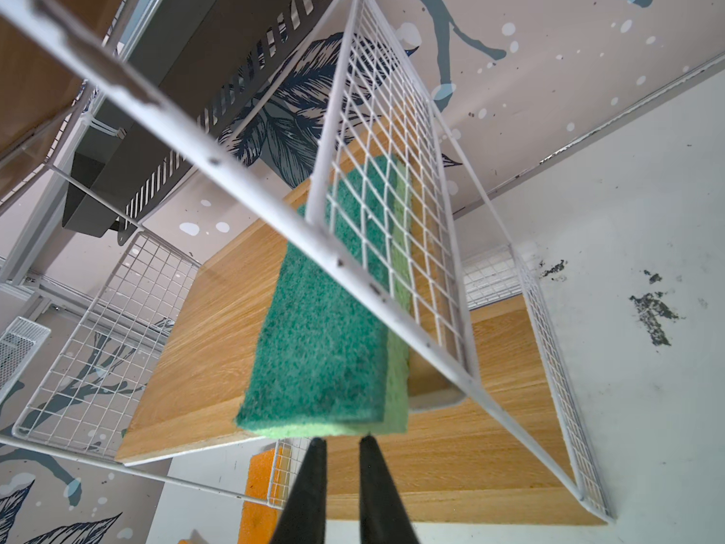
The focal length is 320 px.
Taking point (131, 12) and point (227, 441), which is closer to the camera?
point (227, 441)

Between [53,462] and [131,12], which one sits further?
[53,462]

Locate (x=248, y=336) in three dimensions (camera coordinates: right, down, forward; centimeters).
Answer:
(-7.2, 3.8, 20.0)

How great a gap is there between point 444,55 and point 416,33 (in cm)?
4.1

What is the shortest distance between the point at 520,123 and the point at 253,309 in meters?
0.42

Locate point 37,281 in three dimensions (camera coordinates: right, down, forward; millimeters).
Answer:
(-661, 19, 615)

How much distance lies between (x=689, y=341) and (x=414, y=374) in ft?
0.95

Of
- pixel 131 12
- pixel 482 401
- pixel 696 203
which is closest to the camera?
pixel 482 401

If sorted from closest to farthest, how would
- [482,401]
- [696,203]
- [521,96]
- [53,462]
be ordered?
[482,401]
[696,203]
[521,96]
[53,462]

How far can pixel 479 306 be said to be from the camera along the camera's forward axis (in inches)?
15.65

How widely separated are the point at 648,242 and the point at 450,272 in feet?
1.01

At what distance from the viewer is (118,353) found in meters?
0.71

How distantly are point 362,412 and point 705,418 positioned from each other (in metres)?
0.30

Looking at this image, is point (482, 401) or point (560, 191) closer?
point (482, 401)

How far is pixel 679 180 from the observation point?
1.108 ft

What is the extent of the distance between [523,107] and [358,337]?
1.472 ft

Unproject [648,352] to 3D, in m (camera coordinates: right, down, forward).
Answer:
(0.235, 0.062, 0.285)

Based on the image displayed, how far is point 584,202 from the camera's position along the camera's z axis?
0.39 meters

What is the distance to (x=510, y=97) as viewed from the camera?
425 mm

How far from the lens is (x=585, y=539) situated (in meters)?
0.25

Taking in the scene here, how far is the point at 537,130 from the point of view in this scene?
452mm

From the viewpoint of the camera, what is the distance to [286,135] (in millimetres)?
456

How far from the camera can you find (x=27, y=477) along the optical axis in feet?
1.75
